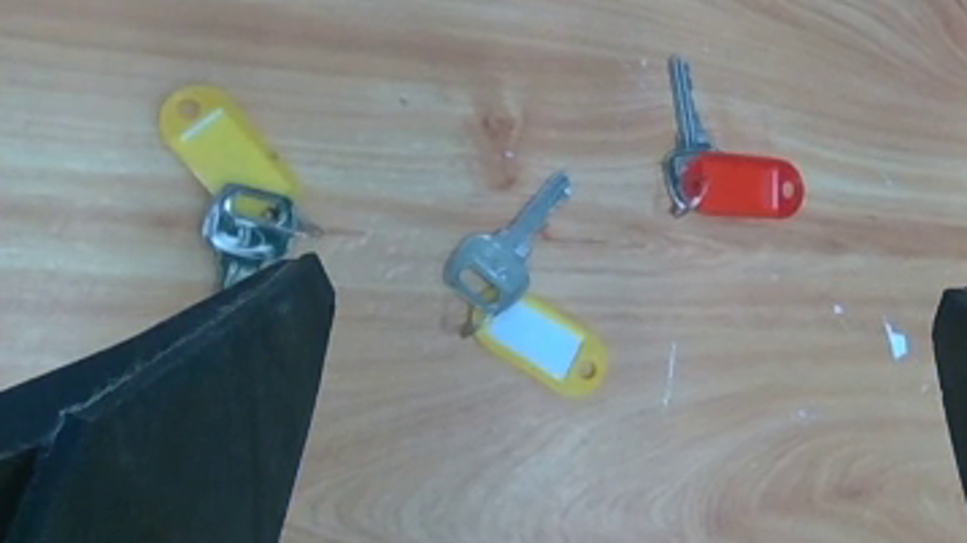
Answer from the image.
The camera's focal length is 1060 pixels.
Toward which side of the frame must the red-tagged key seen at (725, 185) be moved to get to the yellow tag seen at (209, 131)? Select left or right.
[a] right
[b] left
b
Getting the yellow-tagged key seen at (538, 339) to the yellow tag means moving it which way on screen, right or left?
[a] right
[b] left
b
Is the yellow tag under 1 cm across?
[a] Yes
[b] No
b
